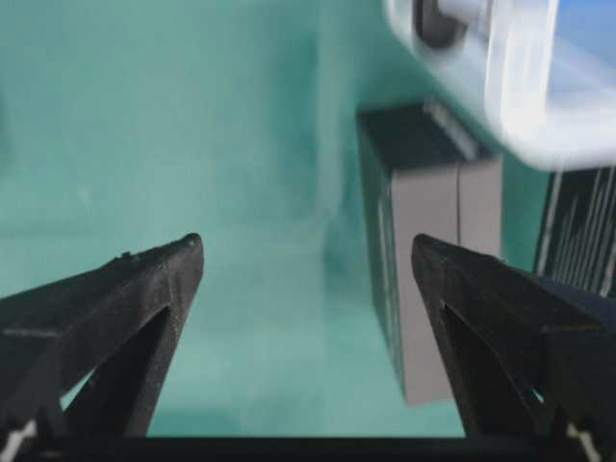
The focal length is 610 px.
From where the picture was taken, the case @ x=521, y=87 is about 18 centimetres away.
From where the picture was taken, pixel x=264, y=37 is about 32 centimetres away.
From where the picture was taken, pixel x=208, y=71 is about 32 centimetres away.
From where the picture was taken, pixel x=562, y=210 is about 38 centimetres away.
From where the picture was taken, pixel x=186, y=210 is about 36 centimetres away.
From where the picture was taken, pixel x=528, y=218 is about 40 centimetres away.
